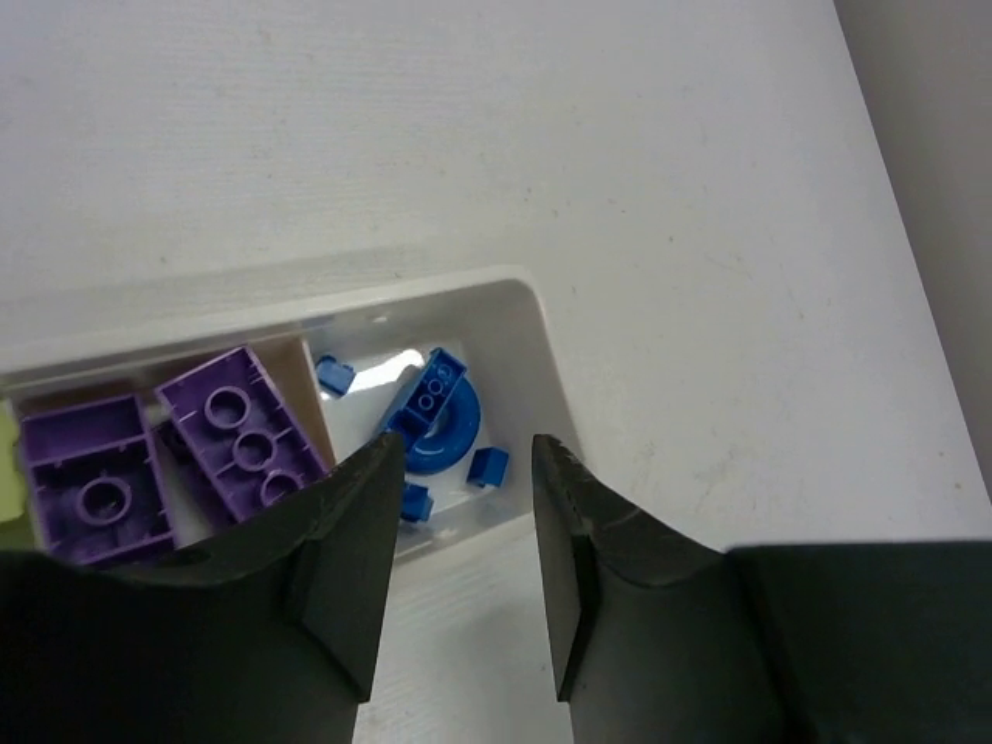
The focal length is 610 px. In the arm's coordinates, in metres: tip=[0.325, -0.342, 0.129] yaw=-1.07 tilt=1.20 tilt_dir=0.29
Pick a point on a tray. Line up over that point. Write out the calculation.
Tray: pixel (546, 374)
Going straight down, the gripper lands at: (351, 485)
Offset right in the image ≈ 0.061 m
Offset up in the image ≈ 0.041 m
Image right, in the arm's axes = (cos(yaw), sin(yaw)) = (cos(-1.07), sin(-1.07)) = (0.480, -0.877)
Image up, in the arm's axes = (-sin(yaw), cos(yaw)) = (0.877, 0.480)
Move = offset right * image right + offset up * image up = 0.061 * (0.480, -0.877) + 0.041 * (0.877, 0.480) = (0.065, -0.034) m
Target = tip + move = (0.325, -0.342) + (0.065, -0.034) = (0.390, -0.376) m
Distance to move = sqrt(0.065^2 + (-0.034)^2) = 0.073 m
Lined up to begin with (within 0.02 m)? 0.073 >= 0.02, so no
